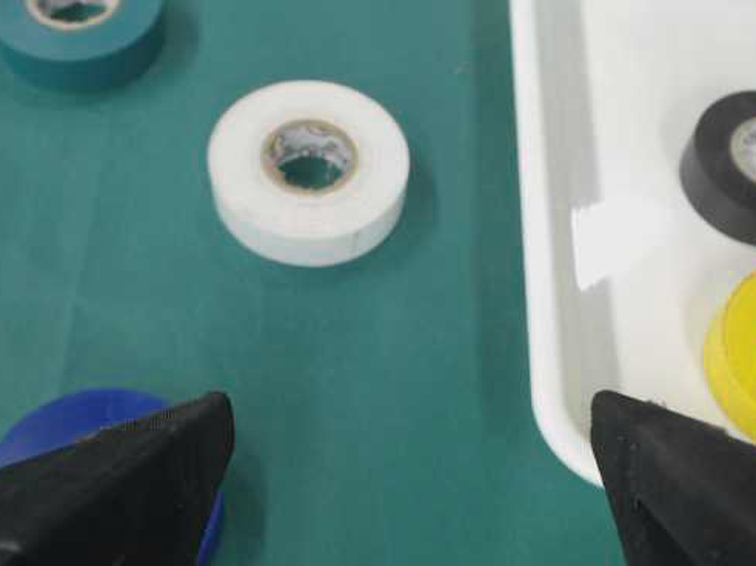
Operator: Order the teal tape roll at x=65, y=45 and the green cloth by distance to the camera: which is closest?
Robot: green cloth
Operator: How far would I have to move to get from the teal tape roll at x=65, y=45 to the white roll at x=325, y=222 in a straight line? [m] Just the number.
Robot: 0.130
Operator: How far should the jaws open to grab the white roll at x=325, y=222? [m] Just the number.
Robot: 0.074
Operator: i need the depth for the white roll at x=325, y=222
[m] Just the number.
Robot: 0.365
